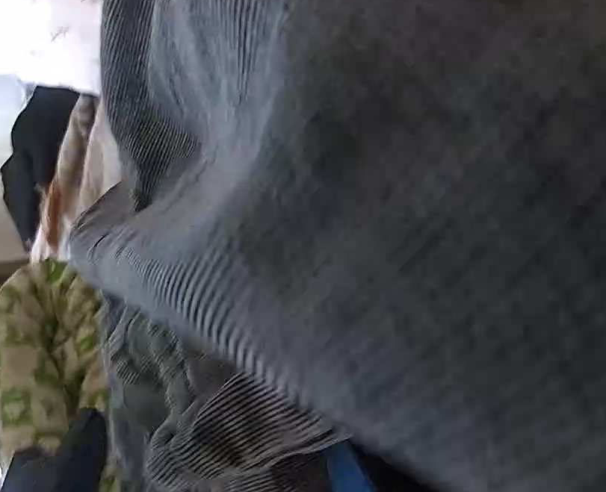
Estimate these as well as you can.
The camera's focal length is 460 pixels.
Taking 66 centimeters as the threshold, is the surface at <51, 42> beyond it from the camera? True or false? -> false
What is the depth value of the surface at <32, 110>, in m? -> about 0.494 meters
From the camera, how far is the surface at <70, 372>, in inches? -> about 17.1 inches
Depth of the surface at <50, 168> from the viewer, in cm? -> about 53.0 centimeters
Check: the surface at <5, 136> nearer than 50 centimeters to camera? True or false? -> false
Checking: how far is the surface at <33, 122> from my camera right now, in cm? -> about 49.5 centimeters
